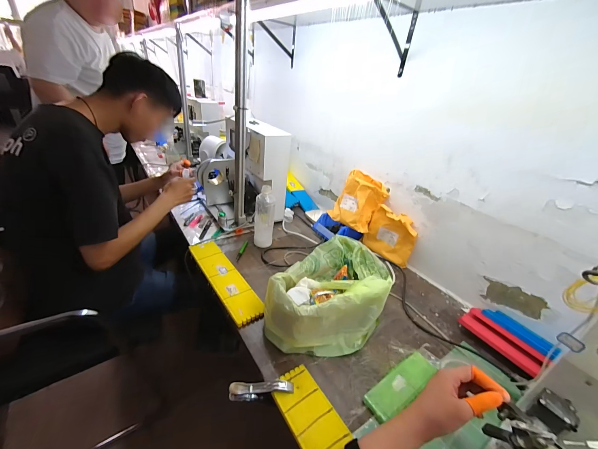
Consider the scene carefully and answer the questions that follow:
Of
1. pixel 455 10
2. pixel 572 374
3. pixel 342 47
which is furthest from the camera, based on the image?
pixel 342 47

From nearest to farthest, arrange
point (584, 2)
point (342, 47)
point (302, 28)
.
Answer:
point (584, 2) → point (342, 47) → point (302, 28)

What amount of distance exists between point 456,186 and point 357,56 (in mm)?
560

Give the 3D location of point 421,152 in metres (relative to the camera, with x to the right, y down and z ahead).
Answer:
(0.364, -0.216, 0.782)

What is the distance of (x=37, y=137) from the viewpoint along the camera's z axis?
0.619 meters

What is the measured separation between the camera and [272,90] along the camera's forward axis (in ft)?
4.363

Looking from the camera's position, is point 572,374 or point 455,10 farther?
point 455,10

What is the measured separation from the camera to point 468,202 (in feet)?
2.298

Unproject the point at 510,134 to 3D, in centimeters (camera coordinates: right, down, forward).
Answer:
(48.9, -20.8, 60.7)

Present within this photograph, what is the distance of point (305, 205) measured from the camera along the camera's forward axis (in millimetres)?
1197

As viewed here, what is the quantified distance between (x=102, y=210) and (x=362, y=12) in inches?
38.16

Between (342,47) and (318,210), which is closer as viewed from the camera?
(342,47)

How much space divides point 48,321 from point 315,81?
1171 millimetres

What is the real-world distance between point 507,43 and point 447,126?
7.77 inches

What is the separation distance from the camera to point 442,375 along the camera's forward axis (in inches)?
16.08

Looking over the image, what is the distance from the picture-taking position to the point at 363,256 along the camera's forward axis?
2.295 ft

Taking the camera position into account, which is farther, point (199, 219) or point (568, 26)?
point (199, 219)

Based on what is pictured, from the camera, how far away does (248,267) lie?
788 millimetres

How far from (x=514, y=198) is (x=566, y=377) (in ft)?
1.226

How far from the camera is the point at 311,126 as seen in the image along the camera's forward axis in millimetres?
1178

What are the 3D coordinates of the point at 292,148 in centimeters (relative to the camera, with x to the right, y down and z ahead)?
(-3.1, -37.4, 129.2)

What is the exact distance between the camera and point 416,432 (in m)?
0.372

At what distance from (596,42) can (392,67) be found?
17.18 inches
